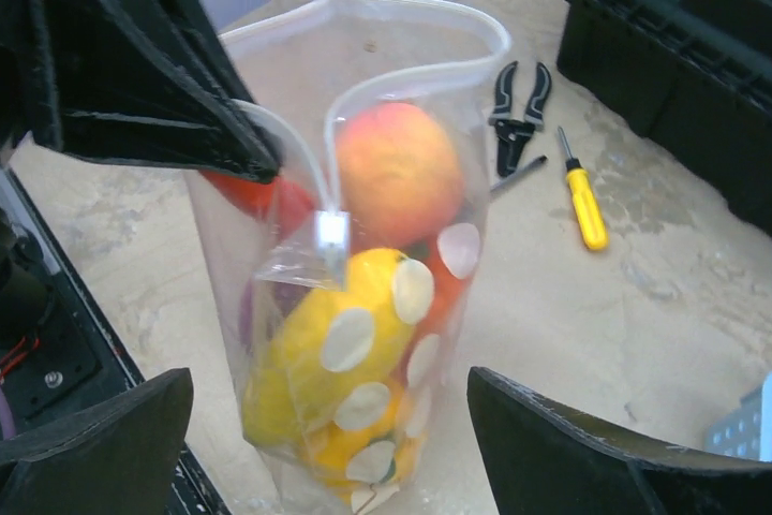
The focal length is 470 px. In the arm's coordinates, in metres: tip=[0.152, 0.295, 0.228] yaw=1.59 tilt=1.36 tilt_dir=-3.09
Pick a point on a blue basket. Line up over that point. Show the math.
Blue basket: at (742, 437)
Going straight down, the gripper lands at: (360, 451)
Offset right in the image ≈ 0.210 m
Offset up in the image ≈ 0.013 m
Image right, in the arm's axes = (cos(yaw), sin(yaw)) = (cos(1.59), sin(1.59)) = (-0.019, 1.000)
Image up, in the arm's axes = (-sin(yaw), cos(yaw)) = (-1.000, -0.019)
Move = offset right × image right + offset up × image up = 0.210 × (-0.019, 1.000) + 0.013 × (-1.000, -0.019) = (-0.017, 0.210) m
Target = tip + move = (0.152, 0.295) + (-0.017, 0.210) = (0.135, 0.505) m
Length of the move = √((-0.017)² + 0.210²) = 0.211 m
Lined up already (within 0.02 m)? 0.211 ≥ 0.02, so no
